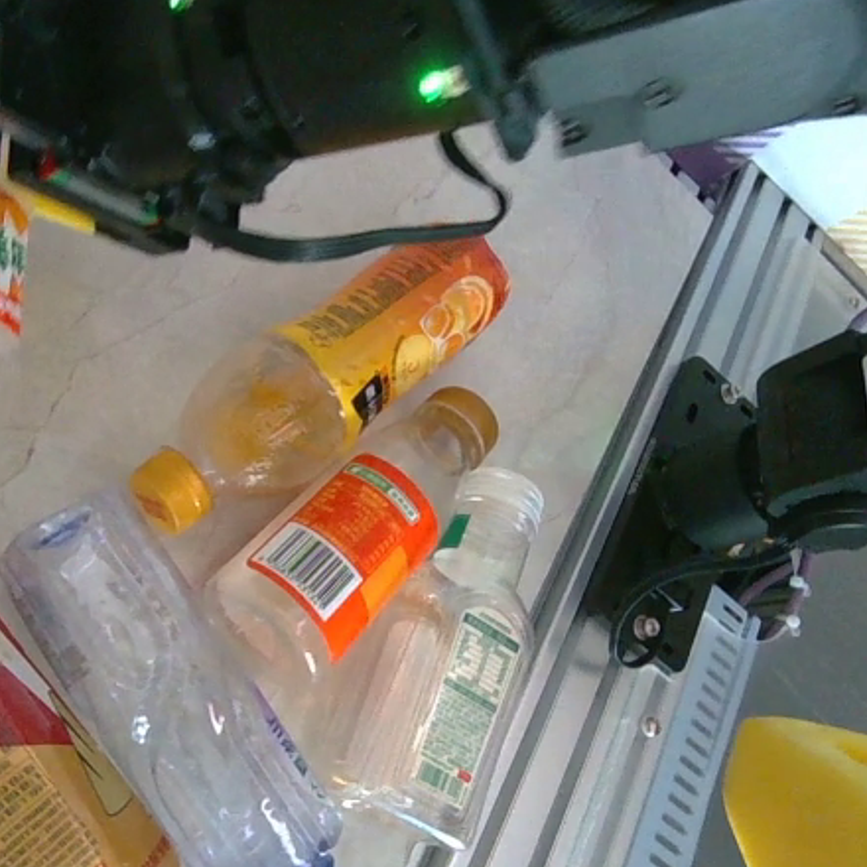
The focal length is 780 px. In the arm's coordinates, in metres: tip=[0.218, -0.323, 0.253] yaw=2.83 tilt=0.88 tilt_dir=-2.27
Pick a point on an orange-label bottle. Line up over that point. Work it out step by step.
Orange-label bottle: pixel (345, 554)
Going straight down, the gripper lands at: (100, 750)
Gap right in the picture ≈ 0.082 m
Gap up in the picture ≈ 0.071 m
Picture right, in the arm's axes = (cos(yaw), sin(yaw)) = (cos(2.83), sin(2.83)) = (-0.952, 0.307)
Picture up, in the arm's axes = (-sin(yaw), cos(yaw)) = (-0.307, -0.952)
Move = gap right × picture right + gap up × picture up = 0.082 × (-0.952, 0.307) + 0.071 × (-0.307, -0.952) = (-0.100, -0.042) m
New position = tip + move = (0.218, -0.323) + (-0.100, -0.042) = (0.118, -0.365) m
Distance to move = √((-0.100)² + (-0.042)²) = 0.108 m
Lined up before moving (within 0.02 m)? 0.108 ≥ 0.02, so no
